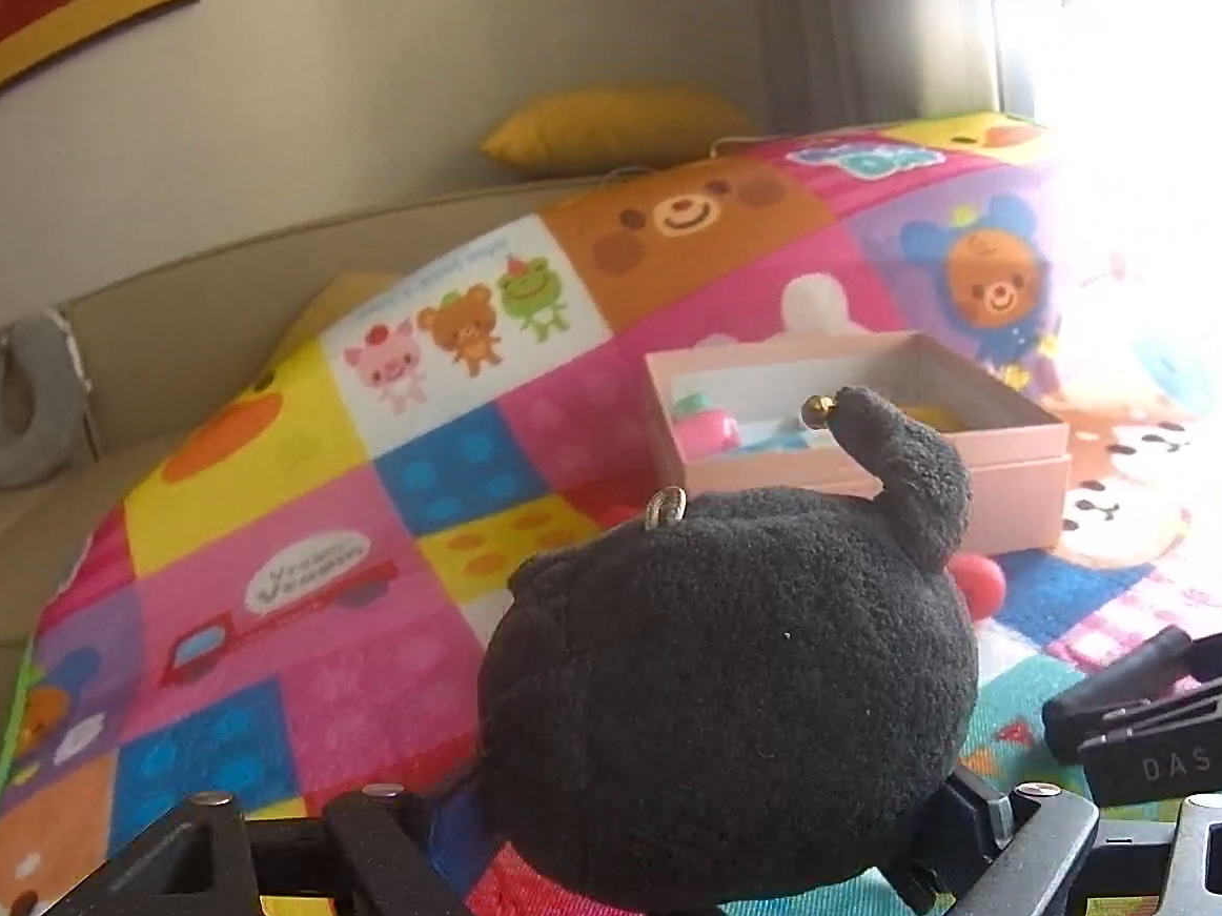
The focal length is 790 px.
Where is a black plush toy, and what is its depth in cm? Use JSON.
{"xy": [731, 693], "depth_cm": 10.4}
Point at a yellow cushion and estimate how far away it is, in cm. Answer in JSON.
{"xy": [585, 128], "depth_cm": 100.7}
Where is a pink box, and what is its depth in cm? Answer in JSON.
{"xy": [1005, 436], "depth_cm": 35.9}
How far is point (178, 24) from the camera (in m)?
0.95
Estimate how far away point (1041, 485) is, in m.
0.37
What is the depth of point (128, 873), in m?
0.07
